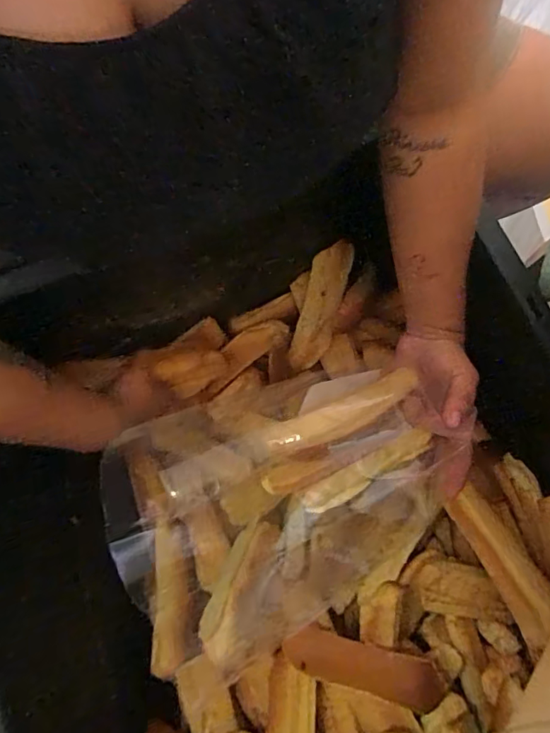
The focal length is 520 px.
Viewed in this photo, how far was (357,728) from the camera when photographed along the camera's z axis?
48.5 centimetres

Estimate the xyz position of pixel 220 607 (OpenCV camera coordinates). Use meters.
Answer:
(-0.048, 0.220, 0.522)

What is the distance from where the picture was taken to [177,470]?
629 mm

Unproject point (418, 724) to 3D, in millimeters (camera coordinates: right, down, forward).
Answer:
(123, 297, 467)

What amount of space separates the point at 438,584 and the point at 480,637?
0.270 ft

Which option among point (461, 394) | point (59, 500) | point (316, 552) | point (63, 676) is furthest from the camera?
point (316, 552)

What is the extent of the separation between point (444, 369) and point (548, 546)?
0.19m

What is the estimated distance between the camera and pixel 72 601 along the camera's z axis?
1.589 ft

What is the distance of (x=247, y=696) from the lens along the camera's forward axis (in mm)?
518

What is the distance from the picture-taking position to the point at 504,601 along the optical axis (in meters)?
0.48

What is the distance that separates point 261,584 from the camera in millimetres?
554

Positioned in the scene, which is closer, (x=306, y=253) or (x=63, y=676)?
(x=63, y=676)

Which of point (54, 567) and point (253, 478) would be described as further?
point (253, 478)

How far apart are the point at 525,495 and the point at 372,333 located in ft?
0.70

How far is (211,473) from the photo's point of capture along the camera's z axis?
24.37 inches

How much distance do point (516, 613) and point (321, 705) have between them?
19.2cm

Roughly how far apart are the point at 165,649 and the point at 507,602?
0.31 meters

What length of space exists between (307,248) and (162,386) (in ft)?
0.67

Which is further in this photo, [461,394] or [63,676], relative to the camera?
[63,676]

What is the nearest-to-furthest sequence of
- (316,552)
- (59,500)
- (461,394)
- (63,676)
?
(461,394), (63,676), (59,500), (316,552)

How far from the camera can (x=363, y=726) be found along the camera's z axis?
47.8 cm

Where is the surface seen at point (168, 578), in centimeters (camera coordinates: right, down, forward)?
(-10.5, 21.0, 56.8)

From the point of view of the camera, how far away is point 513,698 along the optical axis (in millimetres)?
435
